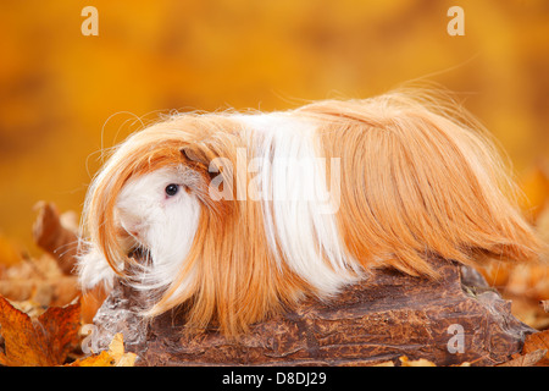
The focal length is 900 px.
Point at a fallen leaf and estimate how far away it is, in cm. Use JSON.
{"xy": [109, 356], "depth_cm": 54.8}
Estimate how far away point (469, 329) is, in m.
0.546
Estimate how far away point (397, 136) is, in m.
0.586
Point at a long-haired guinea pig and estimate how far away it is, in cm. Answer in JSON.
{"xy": [295, 205], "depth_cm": 55.9}
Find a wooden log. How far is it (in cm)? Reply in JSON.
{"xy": [338, 326], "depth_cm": 54.7}
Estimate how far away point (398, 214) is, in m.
0.570
